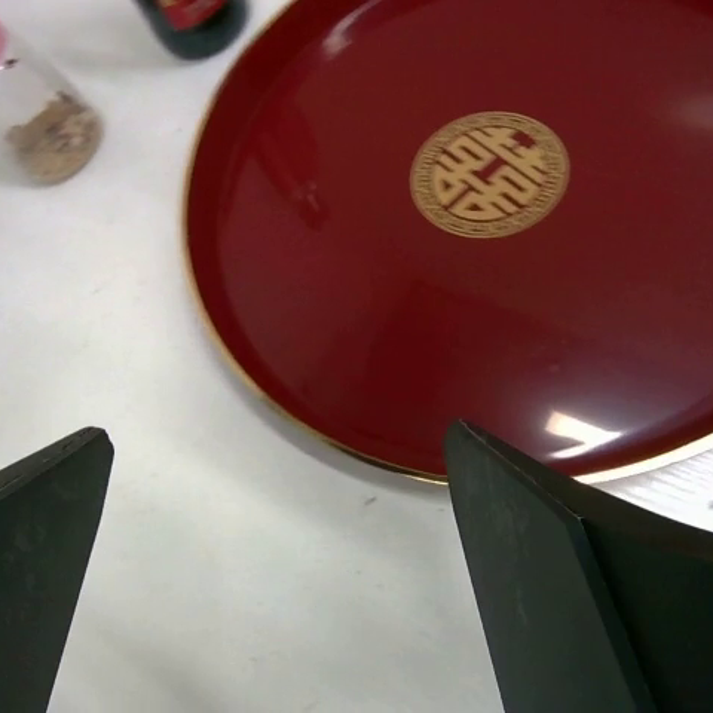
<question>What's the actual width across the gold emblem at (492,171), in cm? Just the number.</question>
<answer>7.1</answer>
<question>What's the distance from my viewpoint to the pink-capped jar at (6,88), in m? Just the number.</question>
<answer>0.316</answer>
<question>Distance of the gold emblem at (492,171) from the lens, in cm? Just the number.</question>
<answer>27.6</answer>
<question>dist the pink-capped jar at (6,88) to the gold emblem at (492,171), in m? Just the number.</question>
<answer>0.261</answer>
